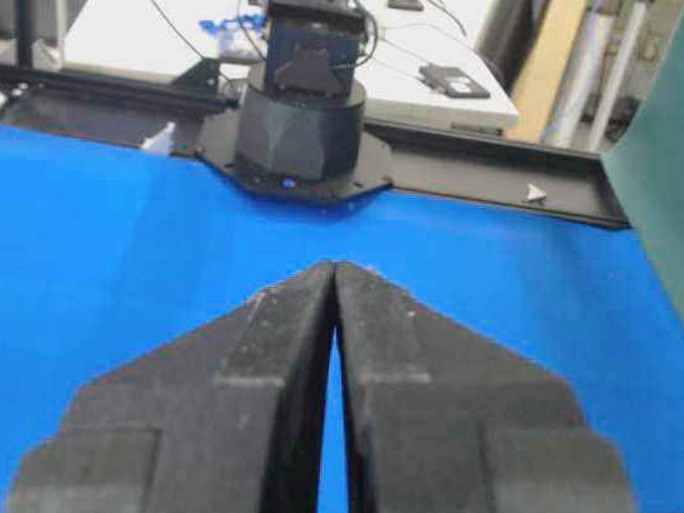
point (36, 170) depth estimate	28.3 in
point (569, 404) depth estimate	3.4 in
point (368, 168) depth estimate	32.3 in
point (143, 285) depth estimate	24.0 in
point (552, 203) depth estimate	34.4 in
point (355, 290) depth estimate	5.2 in
